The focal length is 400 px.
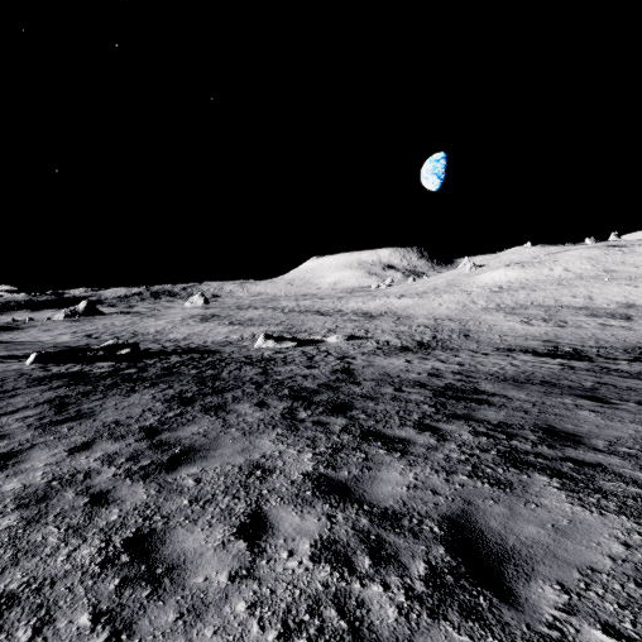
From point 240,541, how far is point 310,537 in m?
0.63

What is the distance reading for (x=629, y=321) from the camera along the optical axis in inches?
1445

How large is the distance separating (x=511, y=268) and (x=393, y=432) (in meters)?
73.0

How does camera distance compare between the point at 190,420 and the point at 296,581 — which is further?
the point at 190,420

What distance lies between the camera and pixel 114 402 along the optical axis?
10.0 meters

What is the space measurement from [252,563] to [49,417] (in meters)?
7.40

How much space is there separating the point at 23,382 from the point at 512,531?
15.7 meters

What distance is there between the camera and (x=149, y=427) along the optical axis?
7.61 metres

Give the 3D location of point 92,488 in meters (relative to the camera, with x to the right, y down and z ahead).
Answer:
(-2.82, 2.07, 4.86)

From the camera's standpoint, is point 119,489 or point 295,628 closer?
point 295,628

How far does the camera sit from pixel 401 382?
13241mm

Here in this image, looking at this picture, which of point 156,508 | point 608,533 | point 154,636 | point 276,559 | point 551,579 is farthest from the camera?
point 156,508

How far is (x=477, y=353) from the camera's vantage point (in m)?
25.5

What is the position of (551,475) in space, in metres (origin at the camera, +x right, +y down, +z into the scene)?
(2.63, 1.78, 4.96)

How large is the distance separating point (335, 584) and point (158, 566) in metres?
1.46

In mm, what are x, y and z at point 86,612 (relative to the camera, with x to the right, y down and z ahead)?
(-1642, 2031, 2780)

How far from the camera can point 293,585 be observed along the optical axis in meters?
3.08

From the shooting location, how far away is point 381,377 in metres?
14.5

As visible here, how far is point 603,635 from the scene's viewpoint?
259cm

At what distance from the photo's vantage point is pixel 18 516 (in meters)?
4.15

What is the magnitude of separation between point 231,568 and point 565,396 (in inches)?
374

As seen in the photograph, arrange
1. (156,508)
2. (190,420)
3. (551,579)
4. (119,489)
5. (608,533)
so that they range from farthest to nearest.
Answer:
(190,420) → (119,489) → (156,508) → (608,533) → (551,579)

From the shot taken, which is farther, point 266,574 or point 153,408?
point 153,408
